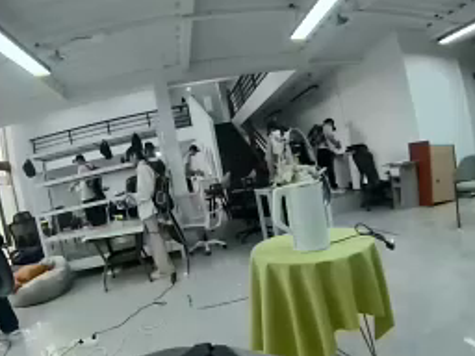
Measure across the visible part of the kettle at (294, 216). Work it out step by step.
Physical size ~ 20.2 cm
Opposite edges: (273, 216), (329, 216)
Size in pixels = 329 - 273 = 56 px
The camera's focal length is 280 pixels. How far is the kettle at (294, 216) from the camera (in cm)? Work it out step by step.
Depth = focal length * physical size / size in pixels = 280 * 20.2 / 56 = 101.0 cm
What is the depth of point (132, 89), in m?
3.902
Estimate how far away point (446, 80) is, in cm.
347.2
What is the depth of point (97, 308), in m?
2.421
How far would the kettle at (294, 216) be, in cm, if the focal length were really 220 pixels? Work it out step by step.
Depth = focal length * physical size / size in pixels = 220 * 20.2 / 56 = 79.4 cm
